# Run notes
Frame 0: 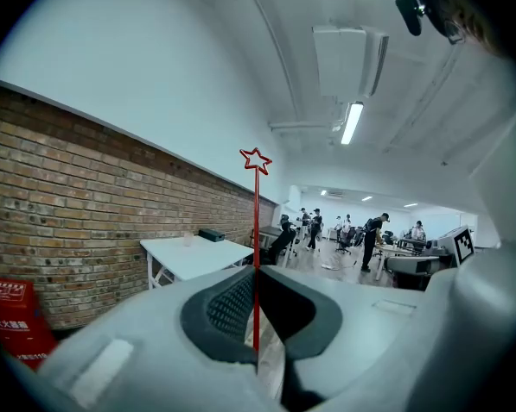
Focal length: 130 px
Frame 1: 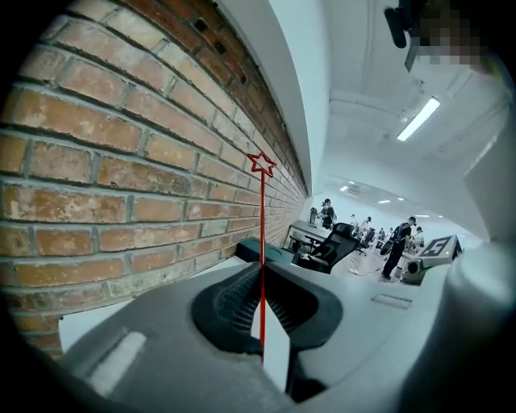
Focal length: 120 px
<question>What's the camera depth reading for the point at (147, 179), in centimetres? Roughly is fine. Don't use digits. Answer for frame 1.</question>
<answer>seventeen centimetres</answer>
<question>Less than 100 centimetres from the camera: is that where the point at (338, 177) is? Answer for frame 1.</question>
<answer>no</answer>
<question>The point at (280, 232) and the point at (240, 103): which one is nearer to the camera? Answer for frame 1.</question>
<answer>the point at (240, 103)</answer>
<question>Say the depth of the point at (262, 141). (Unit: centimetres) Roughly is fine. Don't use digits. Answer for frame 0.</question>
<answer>two hundred four centimetres</answer>
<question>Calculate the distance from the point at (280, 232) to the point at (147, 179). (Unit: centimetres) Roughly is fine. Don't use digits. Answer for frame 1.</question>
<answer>one hundred twenty-nine centimetres</answer>
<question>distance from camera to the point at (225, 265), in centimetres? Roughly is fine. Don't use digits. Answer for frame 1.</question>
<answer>forty-five centimetres</answer>
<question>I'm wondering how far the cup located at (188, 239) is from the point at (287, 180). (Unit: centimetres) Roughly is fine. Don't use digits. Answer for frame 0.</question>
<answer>three hundred ten centimetres</answer>
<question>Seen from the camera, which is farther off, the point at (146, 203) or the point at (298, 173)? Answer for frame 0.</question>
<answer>the point at (298, 173)</answer>
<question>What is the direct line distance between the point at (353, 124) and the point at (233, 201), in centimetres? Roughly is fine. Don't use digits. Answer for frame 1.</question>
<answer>two hundred ninety-nine centimetres</answer>
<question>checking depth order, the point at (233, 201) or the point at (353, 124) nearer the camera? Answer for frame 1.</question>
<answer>the point at (233, 201)</answer>
